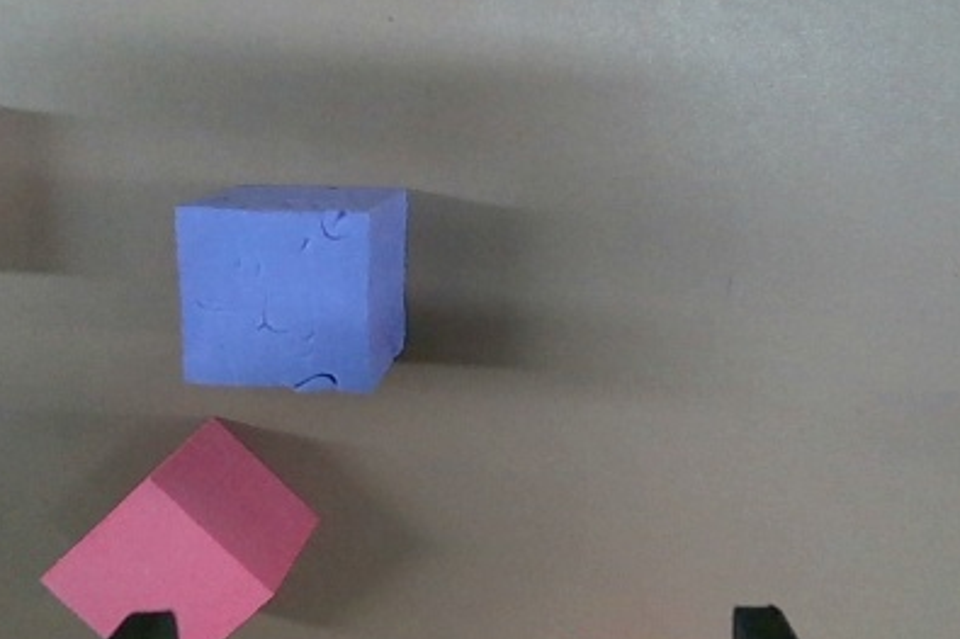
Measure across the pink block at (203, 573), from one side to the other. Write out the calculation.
Real span ≈ 5.8 cm
Edge pixels: (128, 495), (245, 618)
Apparent span = √((245 − 128)² + (618 − 495)²) = 170 px
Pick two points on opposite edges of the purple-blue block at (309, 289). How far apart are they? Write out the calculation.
Real span ≈ 7.6 cm
Edge pixels: (181, 289), (404, 289)
Apparent span = 404 − 181 = 223 px
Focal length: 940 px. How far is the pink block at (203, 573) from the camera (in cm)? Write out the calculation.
Distance from the camera = focal length × real span / apparent span = 940 × 5.8 / 170 = 32.1 cm
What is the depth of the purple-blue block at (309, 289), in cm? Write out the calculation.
Distance from the camera = focal length × real span / apparent span = 940 × 7.6 / 223 = 32.0 cm
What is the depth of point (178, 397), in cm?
37.1
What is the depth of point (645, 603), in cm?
37.7
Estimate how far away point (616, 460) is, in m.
0.365
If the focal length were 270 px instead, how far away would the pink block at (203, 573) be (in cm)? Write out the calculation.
Distance from the camera = focal length × real span / apparent span = 270 × 5.8 / 170 = 9.2 cm
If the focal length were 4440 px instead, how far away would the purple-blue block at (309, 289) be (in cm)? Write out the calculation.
Distance from the camera = focal length × real span / apparent span = 4440 × 7.6 / 223 = 151.3 cm
